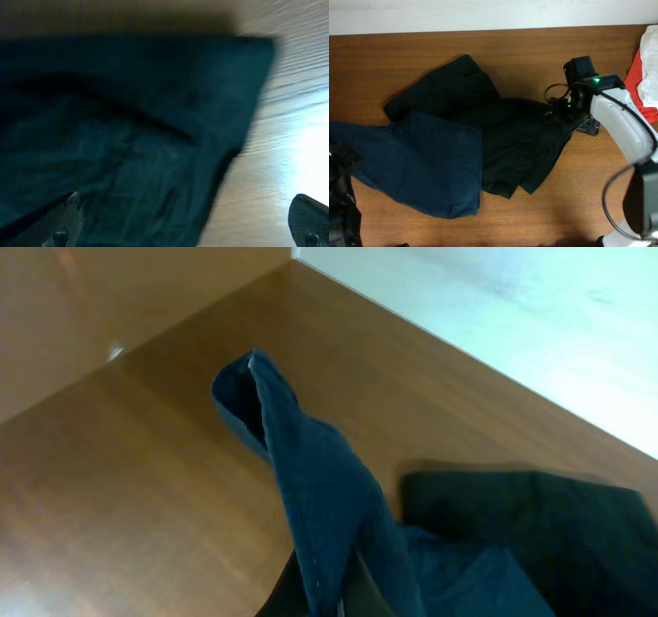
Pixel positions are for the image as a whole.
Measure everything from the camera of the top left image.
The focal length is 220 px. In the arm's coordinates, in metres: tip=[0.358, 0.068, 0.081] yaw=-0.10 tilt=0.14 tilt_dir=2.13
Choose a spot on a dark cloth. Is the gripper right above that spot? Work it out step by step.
Dark cloth: at (105, 123)
Going straight down, the gripper lands at: (196, 129)
Gap right in the image ~ -0.078 m
Gap up in the image ~ 0.003 m
Image right, in the arm's axes = (cos(yaw), sin(yaw)) = (cos(-0.10), sin(-0.10)) = (0.995, -0.100)
Image up, in the arm's axes = (-sin(yaw), cos(yaw)) = (0.100, 0.995)
Move = gap right * image right + gap up * image up = -0.078 * (0.995, -0.100) + 0.003 * (0.100, 0.995) = (-0.077, 0.011) m
New position = tip + move = (0.358, 0.068) + (-0.077, 0.011) = (0.281, 0.079) m
Distance to move = sqrt((-0.077)**2 + 0.011**2) = 0.078 m
Lined up (within 0.02 m)? 0.078 >= 0.02, so no
